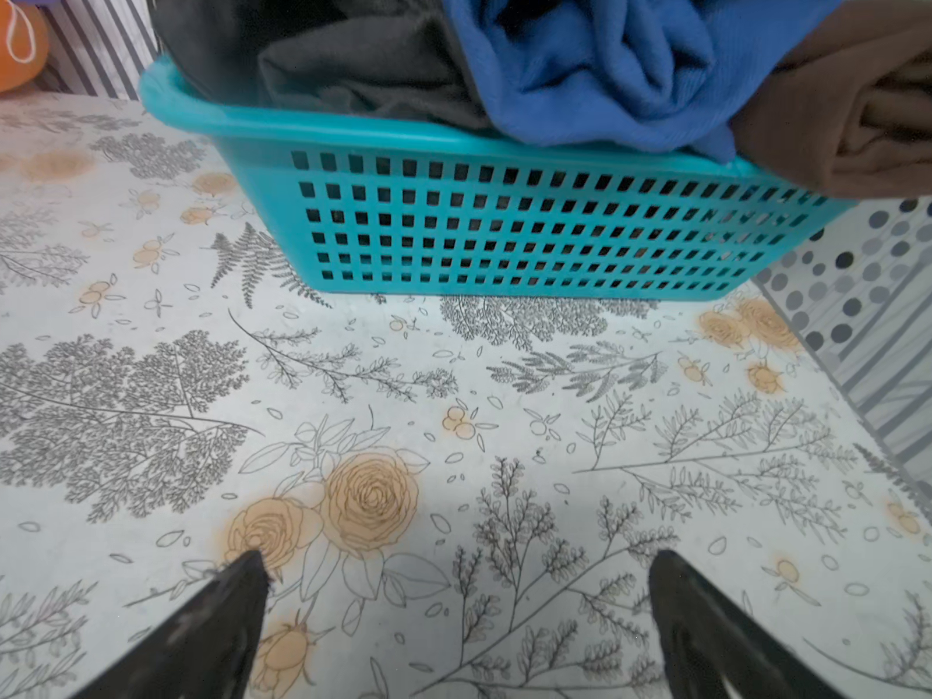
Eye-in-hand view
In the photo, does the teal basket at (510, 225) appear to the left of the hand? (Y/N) N.
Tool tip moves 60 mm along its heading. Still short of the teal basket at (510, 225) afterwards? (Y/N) Y.
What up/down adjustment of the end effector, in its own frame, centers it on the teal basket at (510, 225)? Up by 53 mm.
